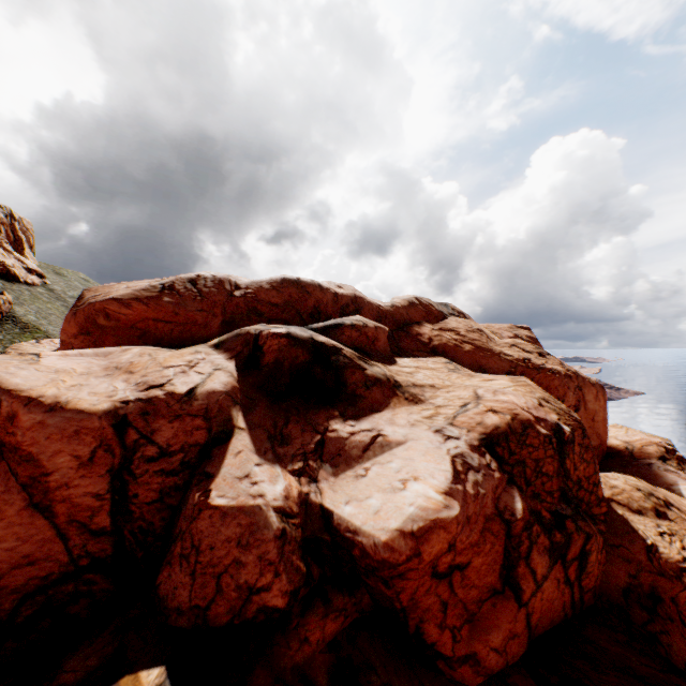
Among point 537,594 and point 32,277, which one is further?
point 32,277

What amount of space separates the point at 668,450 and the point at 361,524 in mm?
38995

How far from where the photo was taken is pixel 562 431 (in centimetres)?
1664

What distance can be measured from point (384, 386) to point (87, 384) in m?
14.4

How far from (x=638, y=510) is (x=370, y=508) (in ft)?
60.2

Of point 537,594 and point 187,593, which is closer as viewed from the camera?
point 187,593

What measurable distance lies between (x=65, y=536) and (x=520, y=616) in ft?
55.6

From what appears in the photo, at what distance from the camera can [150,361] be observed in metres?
17.4

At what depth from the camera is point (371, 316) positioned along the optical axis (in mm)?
28594

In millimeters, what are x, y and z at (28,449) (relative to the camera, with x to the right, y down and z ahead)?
(-11329, 3841, 12352)

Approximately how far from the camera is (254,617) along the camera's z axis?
10695 millimetres

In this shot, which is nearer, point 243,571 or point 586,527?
point 243,571

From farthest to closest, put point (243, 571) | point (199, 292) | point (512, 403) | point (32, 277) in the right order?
point (32, 277)
point (199, 292)
point (512, 403)
point (243, 571)

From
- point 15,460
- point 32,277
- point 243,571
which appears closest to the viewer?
point 243,571

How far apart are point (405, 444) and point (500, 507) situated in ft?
14.4

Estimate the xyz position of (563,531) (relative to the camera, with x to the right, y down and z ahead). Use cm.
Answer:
(885, 756, 1378)

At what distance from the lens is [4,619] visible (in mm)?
12047

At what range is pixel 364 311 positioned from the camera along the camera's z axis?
2839 centimetres

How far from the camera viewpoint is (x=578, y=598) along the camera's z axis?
48.2ft

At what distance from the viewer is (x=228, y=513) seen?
38.9 feet

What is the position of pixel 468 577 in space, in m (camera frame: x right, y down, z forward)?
(4.46, 8.29, 12.14)

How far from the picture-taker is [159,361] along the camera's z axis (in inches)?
689

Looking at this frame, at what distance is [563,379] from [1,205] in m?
98.0
